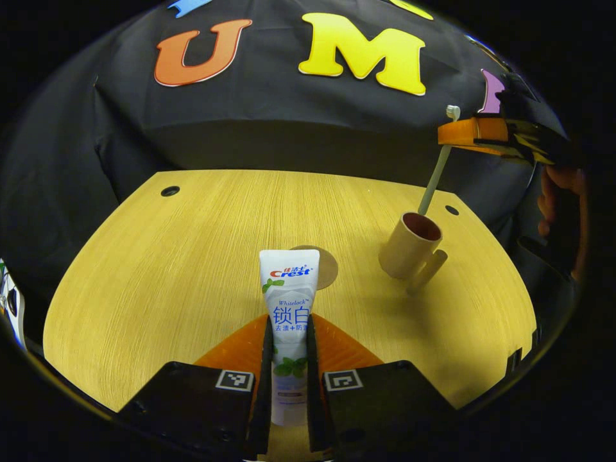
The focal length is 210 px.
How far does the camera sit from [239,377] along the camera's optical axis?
0.192 feet

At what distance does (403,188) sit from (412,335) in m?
0.456

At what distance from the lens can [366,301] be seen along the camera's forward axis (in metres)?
0.248

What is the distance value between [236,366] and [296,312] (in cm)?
6.0

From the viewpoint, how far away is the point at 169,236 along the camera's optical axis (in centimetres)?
28.7

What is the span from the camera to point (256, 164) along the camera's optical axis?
0.495 metres

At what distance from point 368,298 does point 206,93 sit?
1.979 ft

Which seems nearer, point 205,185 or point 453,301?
point 453,301

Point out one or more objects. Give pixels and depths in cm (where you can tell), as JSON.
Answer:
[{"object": "pale plastic toothbrush", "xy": [434, 179]}, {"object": "white toothpaste tube", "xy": [289, 301], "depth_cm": 12.9}, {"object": "tan handled cup", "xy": [411, 246], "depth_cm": 24.3}]

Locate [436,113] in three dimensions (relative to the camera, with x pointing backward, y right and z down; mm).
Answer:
(-389, 365, -369)

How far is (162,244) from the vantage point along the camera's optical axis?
0.890 feet

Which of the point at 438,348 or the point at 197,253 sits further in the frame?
the point at 197,253

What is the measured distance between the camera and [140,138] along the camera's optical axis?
36.8cm

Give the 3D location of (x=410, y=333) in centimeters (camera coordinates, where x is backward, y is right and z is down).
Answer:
(-21.1, 13.8, 15.1)

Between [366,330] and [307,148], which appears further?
[307,148]

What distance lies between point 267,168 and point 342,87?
318 millimetres

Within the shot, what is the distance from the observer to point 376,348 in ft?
0.639

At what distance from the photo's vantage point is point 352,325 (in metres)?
0.219
